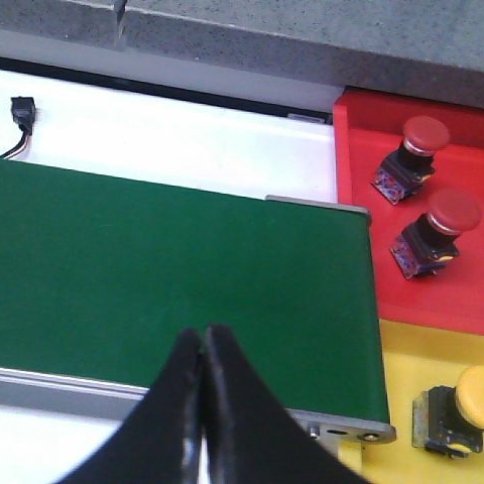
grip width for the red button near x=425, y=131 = 4 cm.
